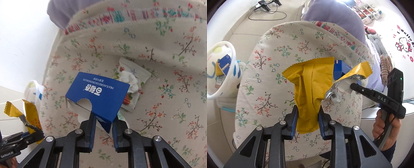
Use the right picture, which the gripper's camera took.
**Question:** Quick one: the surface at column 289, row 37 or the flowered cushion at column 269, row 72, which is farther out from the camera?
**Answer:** the surface at column 289, row 37

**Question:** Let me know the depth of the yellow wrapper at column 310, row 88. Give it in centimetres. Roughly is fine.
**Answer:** about 10 centimetres

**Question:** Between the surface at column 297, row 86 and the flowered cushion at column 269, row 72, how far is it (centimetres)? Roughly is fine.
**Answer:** about 12 centimetres

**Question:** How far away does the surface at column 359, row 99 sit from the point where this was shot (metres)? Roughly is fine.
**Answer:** about 0.42 metres

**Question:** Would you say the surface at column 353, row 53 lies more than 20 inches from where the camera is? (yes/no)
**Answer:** no

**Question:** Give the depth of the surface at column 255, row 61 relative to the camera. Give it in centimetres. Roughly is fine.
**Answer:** about 16 centimetres

